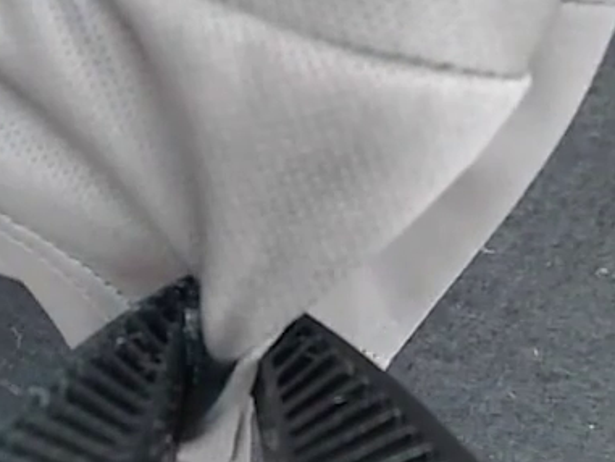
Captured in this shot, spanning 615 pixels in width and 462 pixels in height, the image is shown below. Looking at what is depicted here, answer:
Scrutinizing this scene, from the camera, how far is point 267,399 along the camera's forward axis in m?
0.104

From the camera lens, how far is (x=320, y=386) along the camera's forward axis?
0.342 ft

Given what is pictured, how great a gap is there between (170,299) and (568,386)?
124 mm

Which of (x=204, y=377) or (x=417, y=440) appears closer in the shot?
(x=417, y=440)

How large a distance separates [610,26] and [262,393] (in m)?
0.099

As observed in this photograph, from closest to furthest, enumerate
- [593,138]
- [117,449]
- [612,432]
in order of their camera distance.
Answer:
1. [117,449]
2. [593,138]
3. [612,432]

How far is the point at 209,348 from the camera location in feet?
0.415

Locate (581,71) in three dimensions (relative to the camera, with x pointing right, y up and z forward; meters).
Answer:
(0.055, 0.032, 0.150)

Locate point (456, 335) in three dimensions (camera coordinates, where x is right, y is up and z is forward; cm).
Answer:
(3.8, -2.6, 19.3)

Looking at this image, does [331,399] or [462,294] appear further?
[462,294]

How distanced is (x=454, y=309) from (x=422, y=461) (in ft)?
0.326

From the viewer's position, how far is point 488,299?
186 mm

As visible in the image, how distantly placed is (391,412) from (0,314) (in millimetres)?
128

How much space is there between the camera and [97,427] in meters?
0.094

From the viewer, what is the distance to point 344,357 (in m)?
0.110

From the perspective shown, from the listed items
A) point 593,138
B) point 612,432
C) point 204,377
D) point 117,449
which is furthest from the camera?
point 612,432

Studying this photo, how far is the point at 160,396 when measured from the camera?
0.333 feet

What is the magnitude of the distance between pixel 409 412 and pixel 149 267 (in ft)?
0.203

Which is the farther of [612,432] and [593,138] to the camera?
[612,432]

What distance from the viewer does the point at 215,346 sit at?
0.413ft

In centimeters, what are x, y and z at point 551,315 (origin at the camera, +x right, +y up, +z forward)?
(6.0, -2.1, 18.9)

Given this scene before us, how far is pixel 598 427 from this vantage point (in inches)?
8.28
